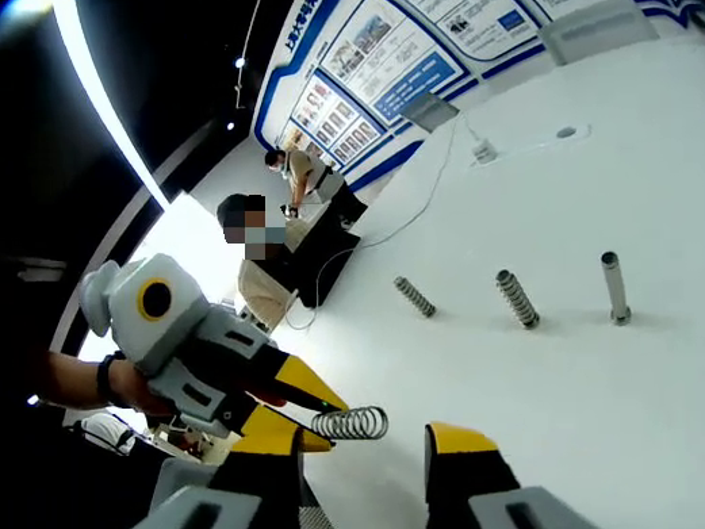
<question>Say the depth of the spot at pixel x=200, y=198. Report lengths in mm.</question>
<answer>4162 mm.</answer>
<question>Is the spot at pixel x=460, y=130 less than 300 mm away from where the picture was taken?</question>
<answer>Nope.</answer>
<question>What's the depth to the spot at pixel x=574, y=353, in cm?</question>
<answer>14.4 cm.</answer>
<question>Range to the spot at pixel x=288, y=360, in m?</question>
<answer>0.160 m.</answer>
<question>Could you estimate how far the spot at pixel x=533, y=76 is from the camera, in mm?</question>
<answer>1388 mm.</answer>
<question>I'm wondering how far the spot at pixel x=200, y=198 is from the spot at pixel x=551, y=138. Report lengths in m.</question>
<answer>4.828 m.</answer>
